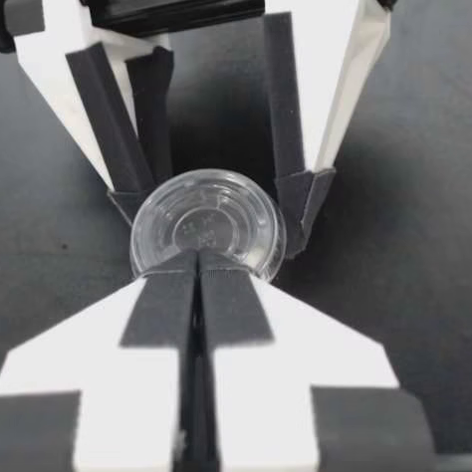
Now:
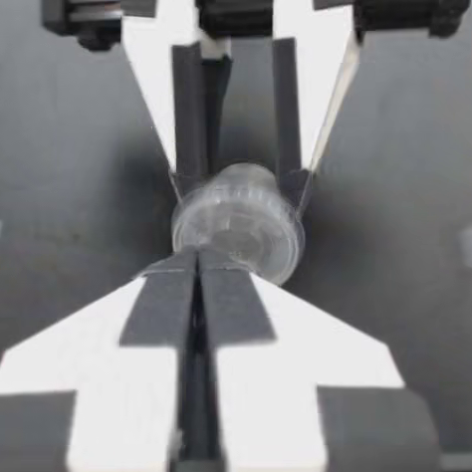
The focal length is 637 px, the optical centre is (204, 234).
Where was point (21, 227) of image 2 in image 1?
[1, 245]
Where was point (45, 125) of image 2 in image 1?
[14, 123]
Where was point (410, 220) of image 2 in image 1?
[453, 162]
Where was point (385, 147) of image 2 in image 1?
[410, 79]
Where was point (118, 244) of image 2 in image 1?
[111, 247]
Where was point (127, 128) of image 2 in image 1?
hidden
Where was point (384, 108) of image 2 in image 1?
[402, 31]
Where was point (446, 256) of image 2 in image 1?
out of view
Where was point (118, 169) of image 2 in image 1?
hidden
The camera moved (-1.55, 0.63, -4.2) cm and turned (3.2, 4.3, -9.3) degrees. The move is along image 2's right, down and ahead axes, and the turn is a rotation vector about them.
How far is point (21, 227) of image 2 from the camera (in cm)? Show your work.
Match in image 1: (1, 245)
Lens distortion: small
Corrected for the turn = (1, 245) rotated by (-3.2, -4.3, 9.3) degrees = (-55, 243)
Parallax in x = -55 - 21 = -76 px
Pixels from centre = -55 - 204 = -259 px
Depth = (focal length × move right - pixels from centre × move ahead) / parallax = (637 × (-1.55) - (-259) × (-4.2)) / (-76) = (-987.35 - 1087.8) / (-76) = -2075.15 / (-76) = 27.3 cm
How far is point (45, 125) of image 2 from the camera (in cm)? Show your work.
Match in image 1: (14, 123)
Lens distortion: small
Corrected for the turn = (14, 123) rotated by (-3.2, -4.3, 9.3) degrees = (-19, 123)
Parallax in x = -19 - 45 = -64 px
Pixels from centre = -19 - 204 = -223 px
Depth = (focal length × move right - pixels from centre × move ahead) / parallax = (637 × (-1.55) - (-223) × (-4.2)) / (-64) = (-987.35 - 936.6) / (-64) = -1923.95 / (-64) = 30.1 cm
